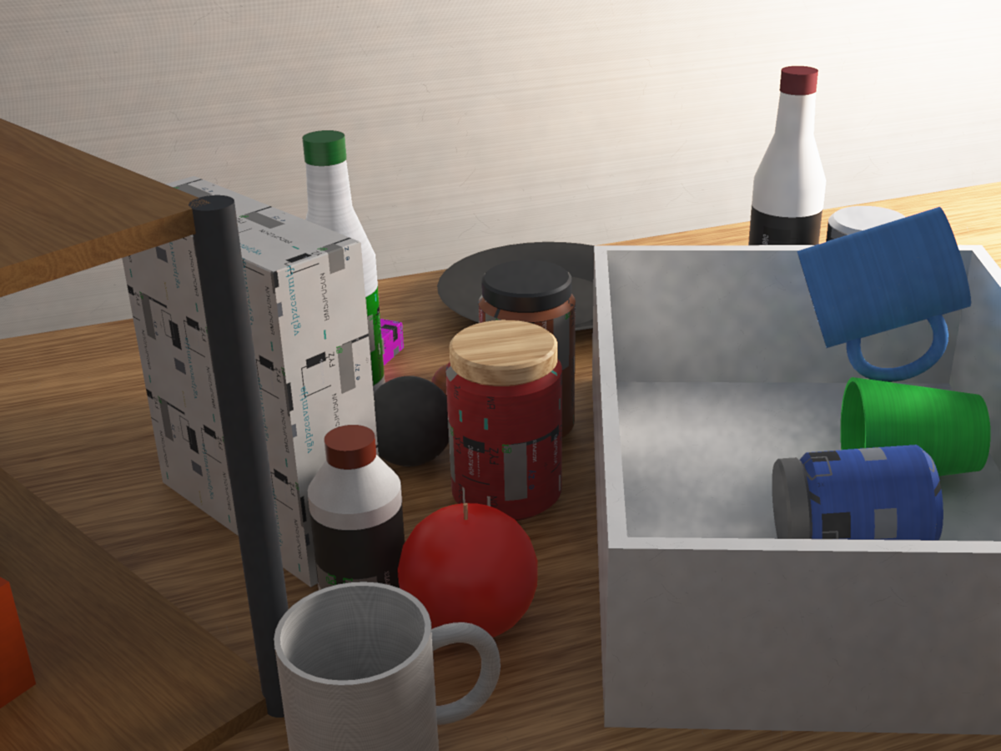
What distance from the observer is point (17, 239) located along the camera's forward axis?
50.8cm

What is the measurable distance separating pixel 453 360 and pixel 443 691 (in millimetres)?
218

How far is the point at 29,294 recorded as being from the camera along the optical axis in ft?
4.05

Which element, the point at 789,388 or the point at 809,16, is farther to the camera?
the point at 809,16

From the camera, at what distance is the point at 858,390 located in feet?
2.86

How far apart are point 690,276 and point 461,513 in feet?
1.11

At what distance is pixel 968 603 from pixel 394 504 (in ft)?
1.06

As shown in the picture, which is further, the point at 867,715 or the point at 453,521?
the point at 453,521

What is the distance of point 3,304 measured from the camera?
48.49 inches

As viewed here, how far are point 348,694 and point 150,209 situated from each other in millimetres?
241

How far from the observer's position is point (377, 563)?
2.395 feet

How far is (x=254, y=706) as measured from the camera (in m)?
0.67

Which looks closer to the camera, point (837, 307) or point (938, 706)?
point (938, 706)

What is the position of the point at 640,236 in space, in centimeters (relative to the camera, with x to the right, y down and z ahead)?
(16.7, -16.6, 145.0)

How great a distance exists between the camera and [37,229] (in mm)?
518

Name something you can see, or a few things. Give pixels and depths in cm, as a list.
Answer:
- cup (918, 422): 81.7 cm
- jar (505, 417): 79.0 cm

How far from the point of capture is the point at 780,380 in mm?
997

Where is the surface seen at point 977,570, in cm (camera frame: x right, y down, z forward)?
(23.7, 9.7, 60.2)
